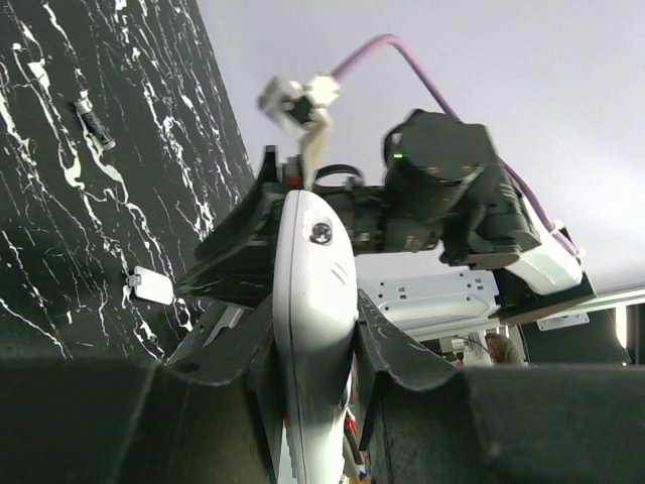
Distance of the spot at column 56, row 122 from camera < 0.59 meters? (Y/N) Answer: Y
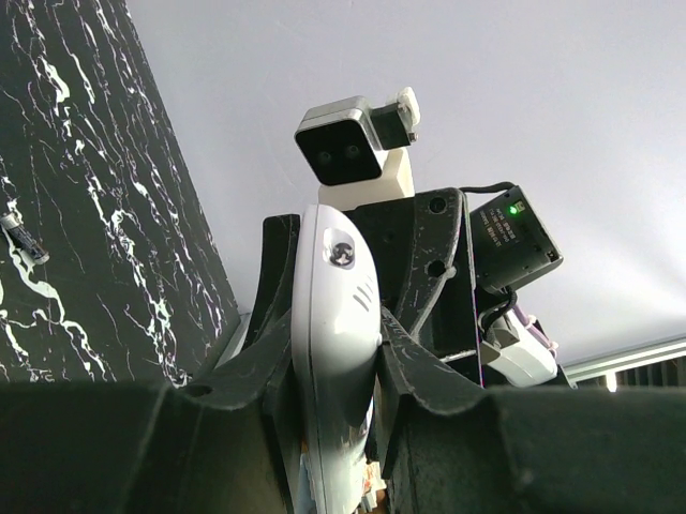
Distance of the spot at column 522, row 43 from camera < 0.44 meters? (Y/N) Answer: N
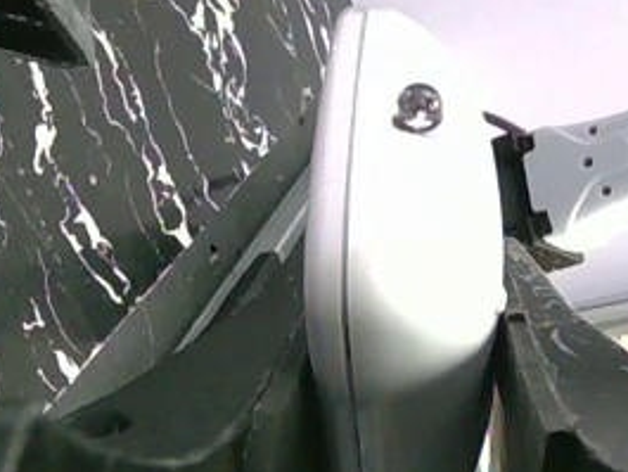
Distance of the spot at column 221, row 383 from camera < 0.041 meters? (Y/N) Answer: N
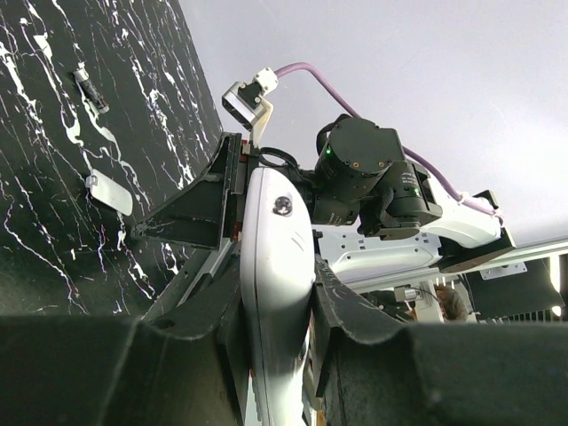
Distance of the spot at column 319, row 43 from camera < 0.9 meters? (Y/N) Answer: Y
